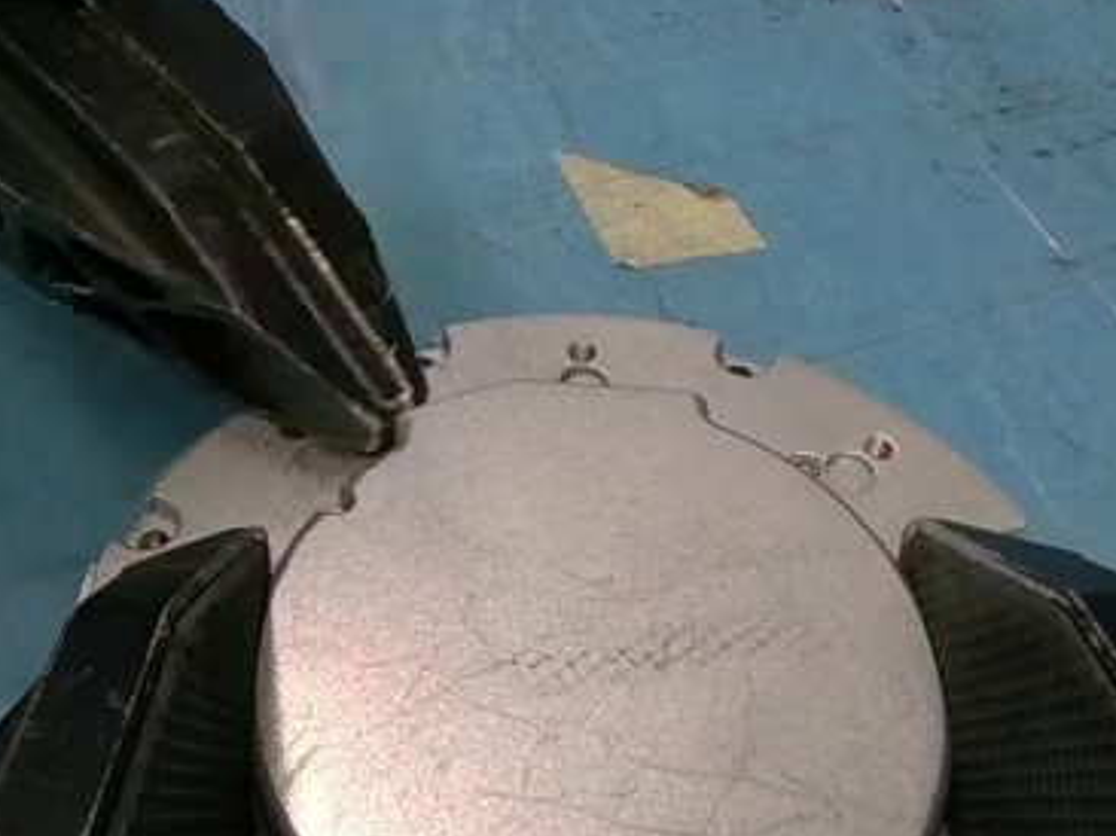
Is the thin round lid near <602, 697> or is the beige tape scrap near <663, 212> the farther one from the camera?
the beige tape scrap
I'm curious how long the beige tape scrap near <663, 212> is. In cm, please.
3.0 cm
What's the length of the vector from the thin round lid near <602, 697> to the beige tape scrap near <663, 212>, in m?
0.120 m
